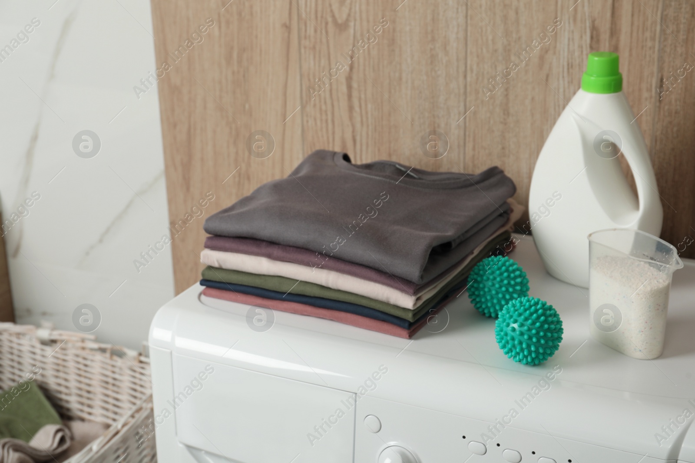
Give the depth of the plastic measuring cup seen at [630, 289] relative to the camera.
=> 36 inches
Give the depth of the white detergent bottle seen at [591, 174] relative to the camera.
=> 41 inches
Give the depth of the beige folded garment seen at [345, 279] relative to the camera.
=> 39 inches
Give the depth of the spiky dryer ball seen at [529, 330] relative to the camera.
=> 36 inches
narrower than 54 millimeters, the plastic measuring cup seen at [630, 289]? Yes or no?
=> no
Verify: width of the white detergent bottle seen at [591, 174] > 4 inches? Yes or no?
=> yes
